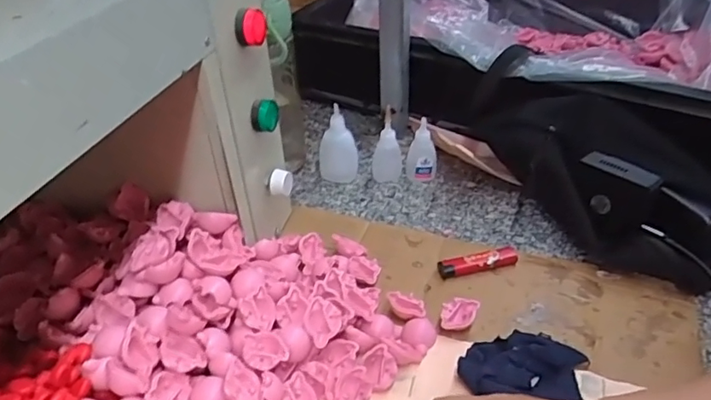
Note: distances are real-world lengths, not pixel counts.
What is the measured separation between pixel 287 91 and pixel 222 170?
0.224 metres

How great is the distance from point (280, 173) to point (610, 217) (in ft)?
1.049

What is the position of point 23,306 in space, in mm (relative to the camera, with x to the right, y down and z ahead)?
(-252, 81, 428)

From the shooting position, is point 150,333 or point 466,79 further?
point 466,79

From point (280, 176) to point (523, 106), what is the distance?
27.6cm

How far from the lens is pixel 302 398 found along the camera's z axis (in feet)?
1.371

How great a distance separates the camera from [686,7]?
2.497ft

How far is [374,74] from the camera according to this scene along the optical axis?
0.749 metres

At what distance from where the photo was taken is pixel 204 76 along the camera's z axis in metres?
0.404

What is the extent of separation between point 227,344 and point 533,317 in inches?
10.08

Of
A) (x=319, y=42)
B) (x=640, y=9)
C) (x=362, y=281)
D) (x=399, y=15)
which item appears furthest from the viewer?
(x=640, y=9)

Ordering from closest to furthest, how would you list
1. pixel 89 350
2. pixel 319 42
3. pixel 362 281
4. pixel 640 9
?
pixel 89 350, pixel 362 281, pixel 319 42, pixel 640 9

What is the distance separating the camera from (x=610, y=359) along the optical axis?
1.457ft

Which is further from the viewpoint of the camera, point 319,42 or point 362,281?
point 319,42

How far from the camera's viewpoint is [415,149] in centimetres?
63.7

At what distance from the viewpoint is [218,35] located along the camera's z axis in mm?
412

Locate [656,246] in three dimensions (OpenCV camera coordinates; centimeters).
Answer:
(26.6, 4.1, 49.7)

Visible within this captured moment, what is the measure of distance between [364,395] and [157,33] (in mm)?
284

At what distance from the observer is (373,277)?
50.7 centimetres

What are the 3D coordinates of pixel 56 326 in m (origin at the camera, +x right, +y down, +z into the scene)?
(-0.224, 0.094, 0.421)

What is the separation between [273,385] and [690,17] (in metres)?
0.722

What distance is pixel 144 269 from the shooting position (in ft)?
1.372
